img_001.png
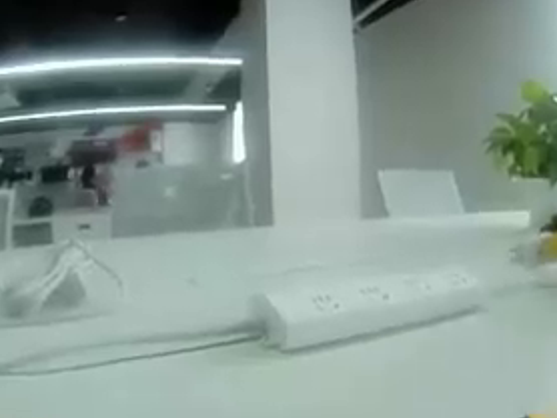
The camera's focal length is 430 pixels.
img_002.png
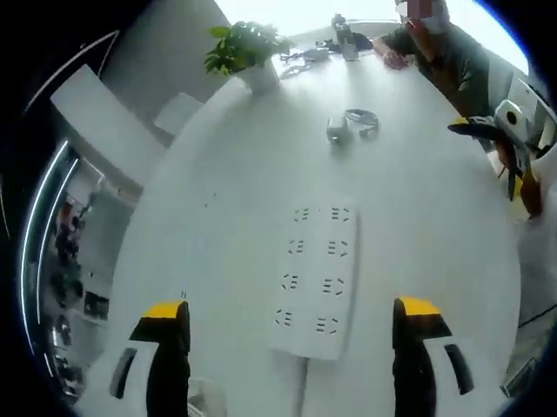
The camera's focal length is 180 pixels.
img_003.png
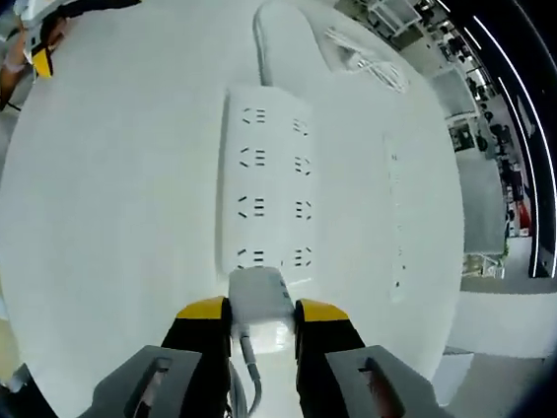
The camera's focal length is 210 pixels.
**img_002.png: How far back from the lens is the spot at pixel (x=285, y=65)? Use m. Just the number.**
0.72

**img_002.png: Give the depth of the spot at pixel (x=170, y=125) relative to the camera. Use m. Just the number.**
0.86

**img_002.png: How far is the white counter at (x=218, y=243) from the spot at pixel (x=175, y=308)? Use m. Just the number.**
0.24

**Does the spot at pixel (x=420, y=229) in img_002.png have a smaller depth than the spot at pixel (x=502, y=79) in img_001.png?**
Yes

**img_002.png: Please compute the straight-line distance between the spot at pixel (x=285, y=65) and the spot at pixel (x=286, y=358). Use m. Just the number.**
1.10

